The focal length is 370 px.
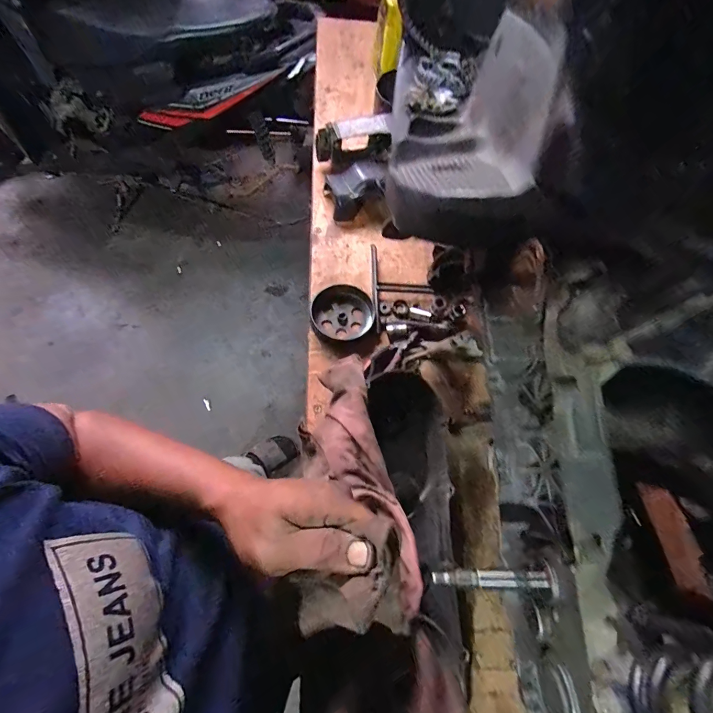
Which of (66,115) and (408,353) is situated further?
(66,115)

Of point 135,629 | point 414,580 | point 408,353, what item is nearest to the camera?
point 135,629

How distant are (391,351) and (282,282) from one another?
3.514 ft

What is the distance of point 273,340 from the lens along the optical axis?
1.488 meters

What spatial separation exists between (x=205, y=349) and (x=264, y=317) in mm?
260

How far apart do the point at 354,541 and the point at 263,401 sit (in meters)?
1.205

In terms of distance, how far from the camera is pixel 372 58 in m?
1.017

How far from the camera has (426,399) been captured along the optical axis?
1.976 ft

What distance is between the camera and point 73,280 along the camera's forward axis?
1.542 meters

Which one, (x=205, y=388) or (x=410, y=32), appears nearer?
(x=410, y=32)

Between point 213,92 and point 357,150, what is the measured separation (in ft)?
2.404

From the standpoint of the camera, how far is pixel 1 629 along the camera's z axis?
160 mm

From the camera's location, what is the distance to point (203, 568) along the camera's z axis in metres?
0.312

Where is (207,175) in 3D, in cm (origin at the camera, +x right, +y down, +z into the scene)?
(-66.0, -80.1, 165.2)

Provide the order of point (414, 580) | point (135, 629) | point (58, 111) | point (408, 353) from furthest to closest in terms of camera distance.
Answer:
point (58, 111), point (408, 353), point (414, 580), point (135, 629)

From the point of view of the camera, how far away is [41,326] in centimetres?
142.2

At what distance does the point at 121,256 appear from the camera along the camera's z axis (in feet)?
5.252

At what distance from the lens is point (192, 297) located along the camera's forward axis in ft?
5.291

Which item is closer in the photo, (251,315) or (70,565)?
(70,565)

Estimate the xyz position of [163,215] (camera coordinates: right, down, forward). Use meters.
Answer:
(-0.848, -0.616, 1.641)

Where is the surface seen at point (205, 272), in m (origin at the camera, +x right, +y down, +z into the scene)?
(-0.665, -0.371, 1.653)

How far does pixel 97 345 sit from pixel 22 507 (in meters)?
1.452

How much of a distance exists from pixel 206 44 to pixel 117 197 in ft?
2.449
